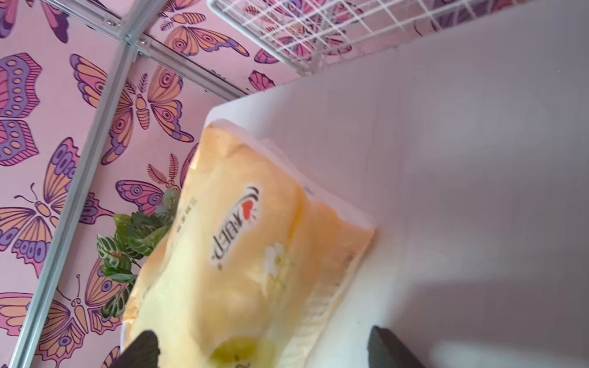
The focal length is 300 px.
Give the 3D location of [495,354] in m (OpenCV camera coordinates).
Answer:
(0.053, 0.043, 0.087)

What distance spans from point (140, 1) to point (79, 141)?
0.291m

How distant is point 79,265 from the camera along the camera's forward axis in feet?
1.845

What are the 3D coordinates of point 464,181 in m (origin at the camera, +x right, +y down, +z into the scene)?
(0.054, -0.001, 0.103)

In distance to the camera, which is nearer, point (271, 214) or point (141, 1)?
point (271, 214)

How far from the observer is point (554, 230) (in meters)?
0.085

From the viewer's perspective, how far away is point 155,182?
64.8cm

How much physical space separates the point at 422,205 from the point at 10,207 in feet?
2.206

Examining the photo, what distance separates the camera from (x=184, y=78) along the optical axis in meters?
0.675

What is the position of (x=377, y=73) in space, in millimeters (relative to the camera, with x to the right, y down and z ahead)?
(37, -47, 139)

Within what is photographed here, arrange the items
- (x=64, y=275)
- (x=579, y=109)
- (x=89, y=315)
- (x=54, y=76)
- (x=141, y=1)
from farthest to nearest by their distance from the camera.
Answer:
(x=89, y=315), (x=64, y=275), (x=54, y=76), (x=141, y=1), (x=579, y=109)

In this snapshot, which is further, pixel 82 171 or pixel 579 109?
pixel 82 171

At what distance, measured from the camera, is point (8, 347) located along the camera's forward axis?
497 millimetres

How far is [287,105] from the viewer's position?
18.1 centimetres

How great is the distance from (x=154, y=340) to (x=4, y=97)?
0.626 meters

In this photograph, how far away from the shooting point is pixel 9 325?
49.6 centimetres

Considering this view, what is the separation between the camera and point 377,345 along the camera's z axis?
9.7 centimetres

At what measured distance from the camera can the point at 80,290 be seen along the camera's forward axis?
22.28 inches

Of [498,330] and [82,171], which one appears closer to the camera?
[498,330]

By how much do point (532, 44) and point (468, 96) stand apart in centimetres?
2.0

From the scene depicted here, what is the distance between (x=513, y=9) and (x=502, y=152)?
0.046m

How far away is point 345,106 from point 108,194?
61.0 cm

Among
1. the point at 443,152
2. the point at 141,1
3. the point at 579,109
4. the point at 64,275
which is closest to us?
the point at 579,109
